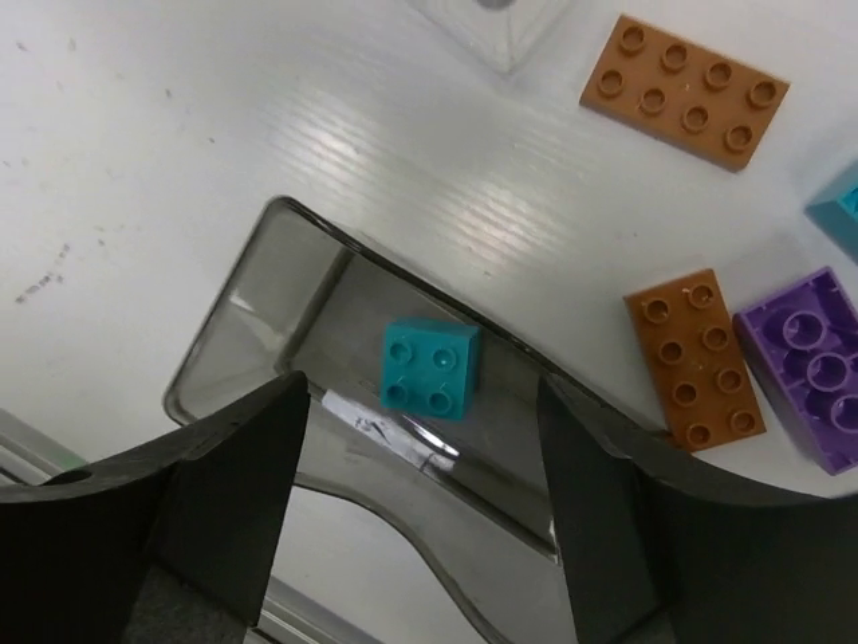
(1) If I drag the teal brick at (x=431, y=354) straight away from the orange lego at (x=701, y=101), which way does it move in the image, right or left?
Solution: left
(2) If a scanner moves across this frame right to left, which of the teal brick at (x=431, y=354) or the orange lego at (x=701, y=101) gets scanned earlier?
Solution: the orange lego
(3) Which side of the frame should the arm head for if it wants to avoid the purple lego at (x=797, y=334): left or right?
Solution: left
